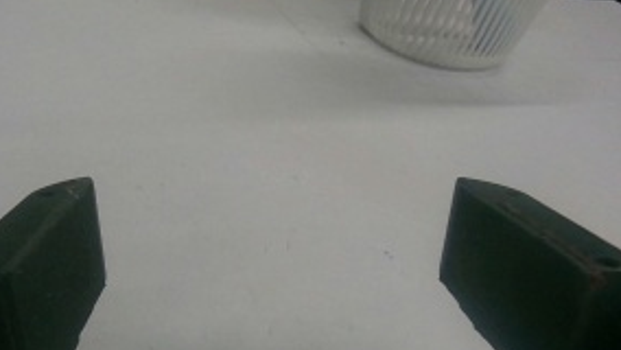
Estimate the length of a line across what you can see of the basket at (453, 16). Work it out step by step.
Real size ≈ 12.2 cm
Edge pixels: (359, 22), (532, 22)
Size in pixels = 532 − 359 = 173 px
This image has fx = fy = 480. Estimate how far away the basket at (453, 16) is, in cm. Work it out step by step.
Distance from the camera = focal length × real size / size in pixels = 480 × 12.2 / 173 = 33.8 cm
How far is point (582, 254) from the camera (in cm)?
7.5
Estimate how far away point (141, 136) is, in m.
0.21
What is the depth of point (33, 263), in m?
0.08
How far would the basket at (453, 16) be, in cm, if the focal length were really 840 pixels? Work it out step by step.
Distance from the camera = focal length × real size / size in pixels = 840 × 12.2 / 173 = 59.2 cm
